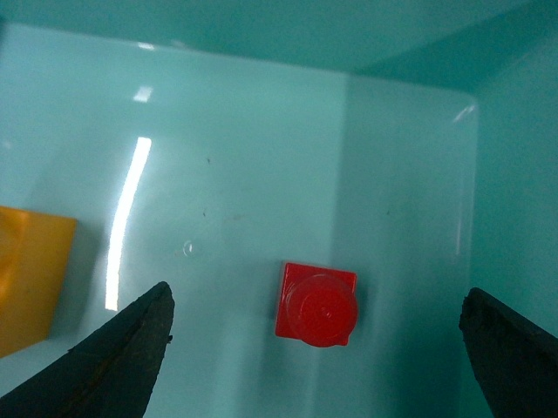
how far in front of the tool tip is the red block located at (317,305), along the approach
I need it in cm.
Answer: 2.2 cm
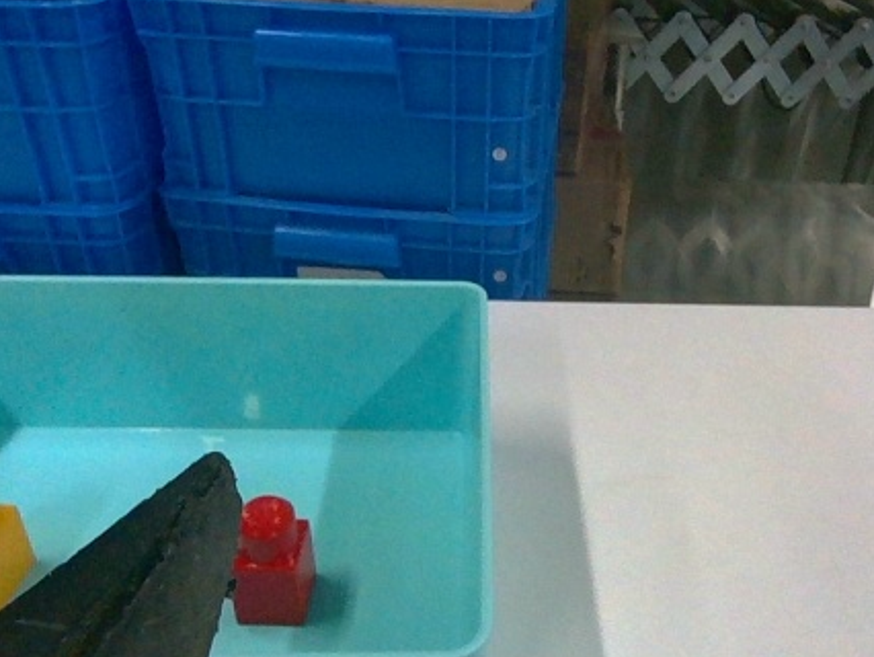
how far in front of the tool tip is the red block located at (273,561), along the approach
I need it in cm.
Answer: 16.8 cm
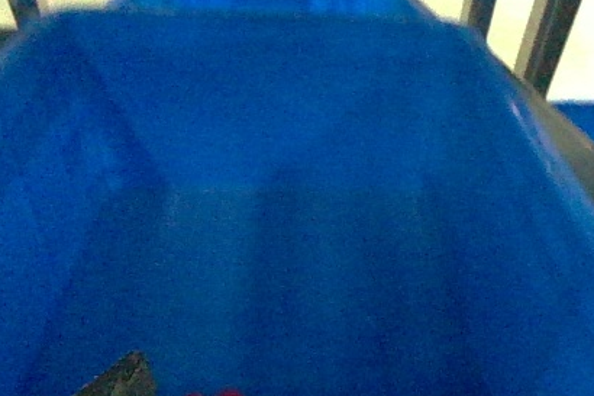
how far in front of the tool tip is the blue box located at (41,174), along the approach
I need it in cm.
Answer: 28.6 cm
